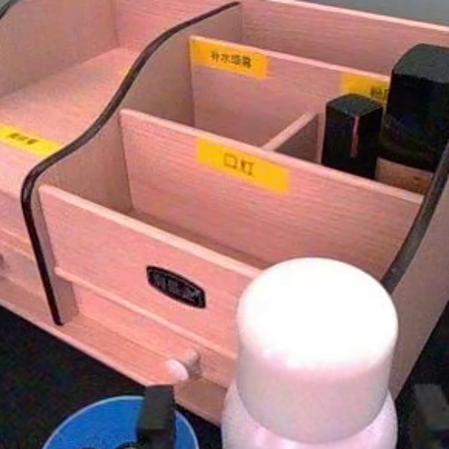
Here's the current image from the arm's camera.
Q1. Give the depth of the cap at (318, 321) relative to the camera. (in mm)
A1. Approx. 125mm.

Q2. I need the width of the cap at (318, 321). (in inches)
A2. Approx. 1.2in.

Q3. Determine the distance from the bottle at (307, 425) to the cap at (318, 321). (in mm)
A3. Approx. 23mm.

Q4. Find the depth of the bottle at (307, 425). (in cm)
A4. Approx. 12.8cm.

